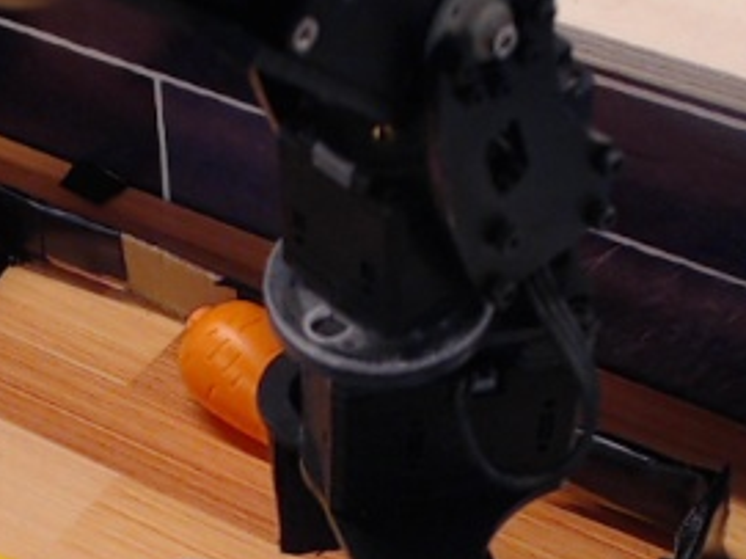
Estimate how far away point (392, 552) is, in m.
0.31
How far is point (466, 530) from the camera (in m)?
0.31
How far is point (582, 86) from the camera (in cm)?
26.4
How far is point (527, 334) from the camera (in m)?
0.28
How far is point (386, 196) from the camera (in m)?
0.25
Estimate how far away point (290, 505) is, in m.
0.37
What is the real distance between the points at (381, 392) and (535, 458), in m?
0.04
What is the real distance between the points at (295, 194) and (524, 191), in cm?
3.8
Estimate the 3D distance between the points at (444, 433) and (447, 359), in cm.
2.5
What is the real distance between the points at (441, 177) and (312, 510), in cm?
14.5
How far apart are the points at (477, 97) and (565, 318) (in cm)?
6.2
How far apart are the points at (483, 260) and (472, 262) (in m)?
0.003
